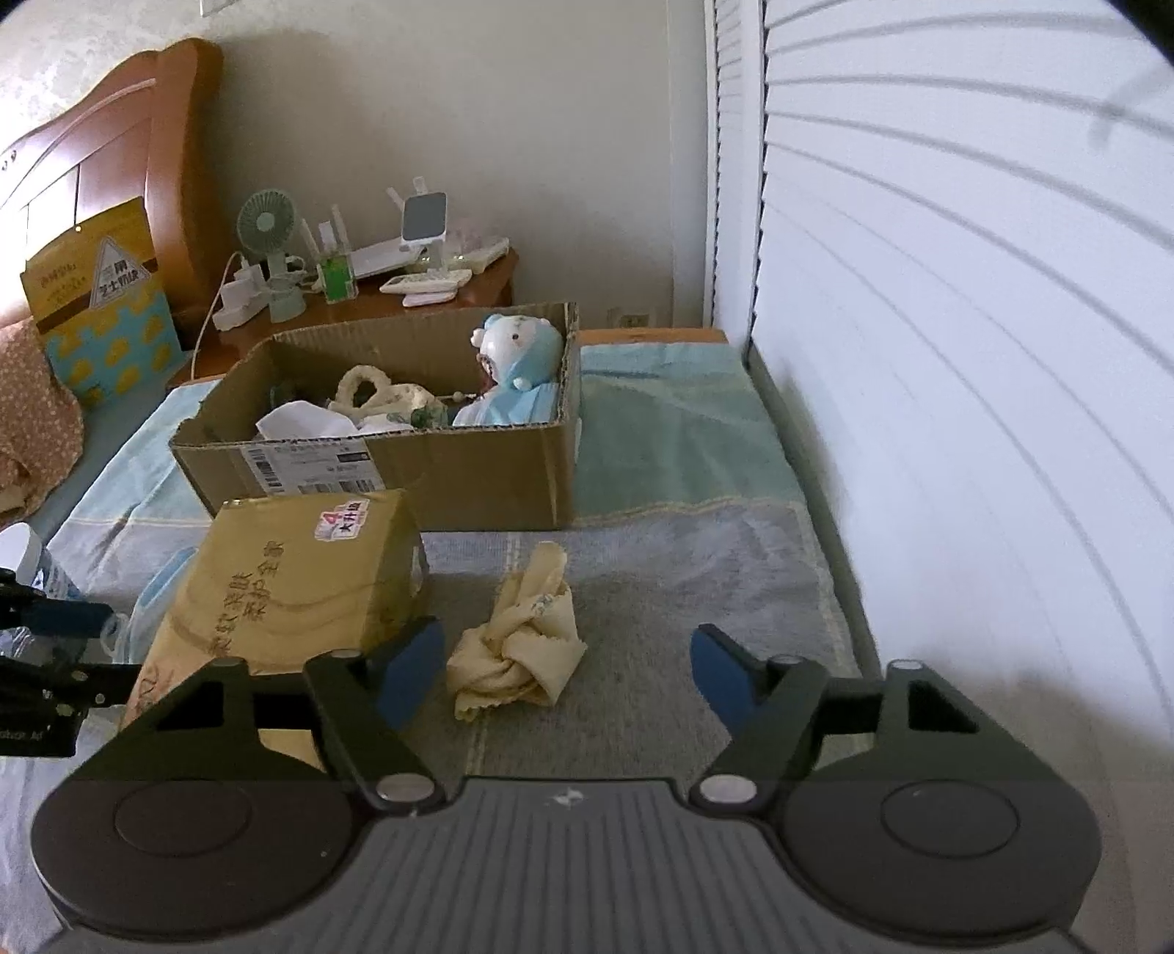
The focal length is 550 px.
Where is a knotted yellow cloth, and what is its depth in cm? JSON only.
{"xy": [527, 650], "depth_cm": 19.2}
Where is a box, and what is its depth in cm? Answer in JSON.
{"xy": [467, 478], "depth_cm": 24.9}
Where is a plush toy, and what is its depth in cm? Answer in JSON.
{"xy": [519, 349], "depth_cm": 29.9}
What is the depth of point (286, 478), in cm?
25.5
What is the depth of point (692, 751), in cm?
18.0
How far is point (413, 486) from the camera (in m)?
0.253
